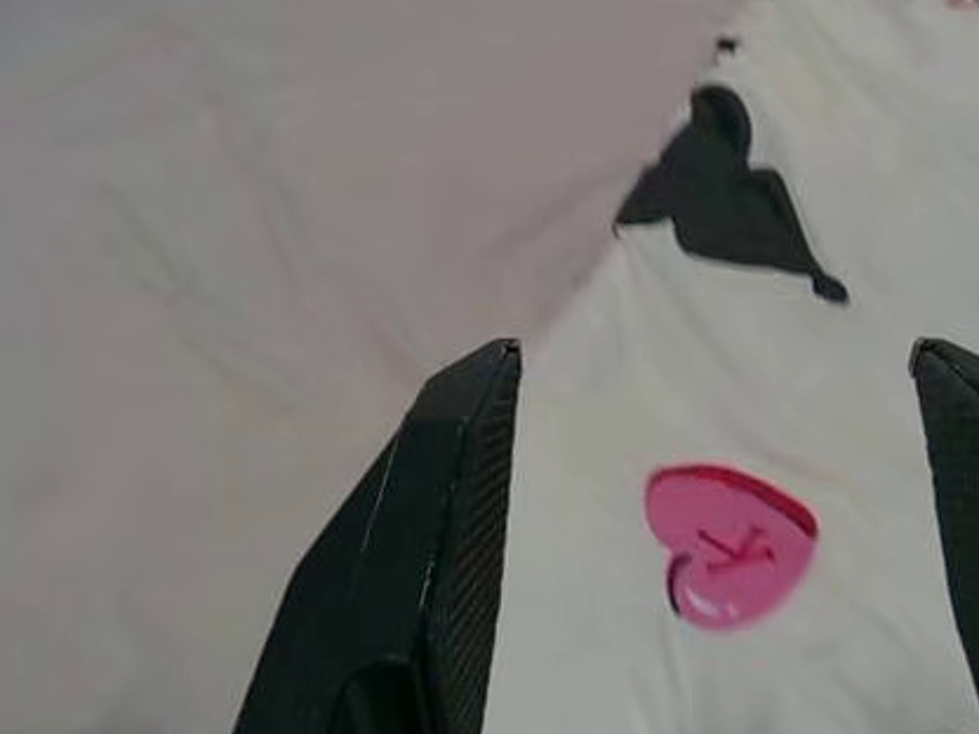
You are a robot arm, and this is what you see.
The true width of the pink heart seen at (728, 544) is 55 mm.
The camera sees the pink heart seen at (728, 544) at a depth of 357 mm.
